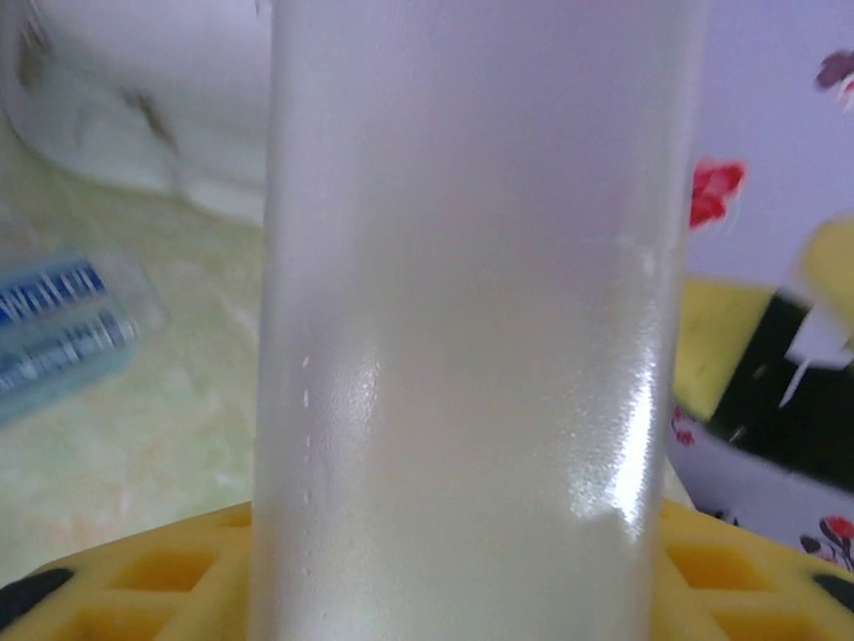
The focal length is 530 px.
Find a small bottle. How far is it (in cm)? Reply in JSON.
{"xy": [75, 310], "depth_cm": 22.3}
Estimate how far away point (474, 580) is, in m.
0.049
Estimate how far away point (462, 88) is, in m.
0.051
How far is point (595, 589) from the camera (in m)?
0.052
